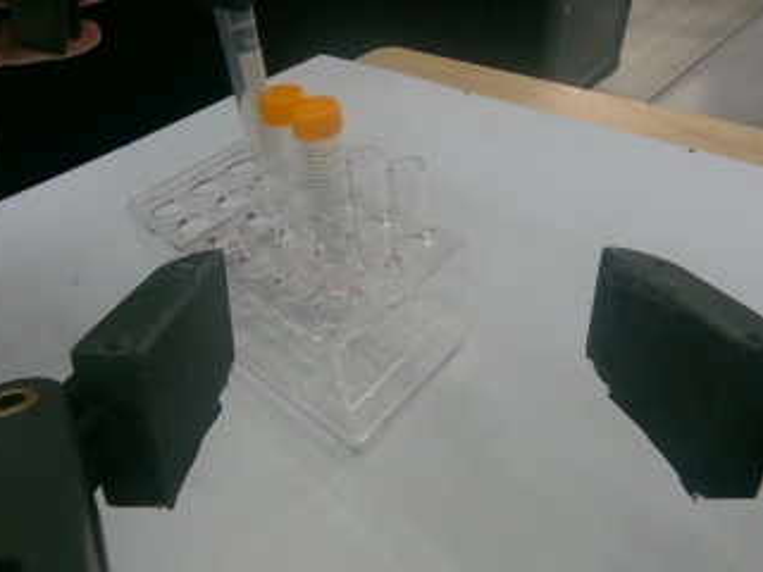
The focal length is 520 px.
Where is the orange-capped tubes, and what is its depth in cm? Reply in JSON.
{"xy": [320, 120], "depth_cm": 20.9}
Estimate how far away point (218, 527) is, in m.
0.212
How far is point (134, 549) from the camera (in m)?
0.209
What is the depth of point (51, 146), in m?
0.688
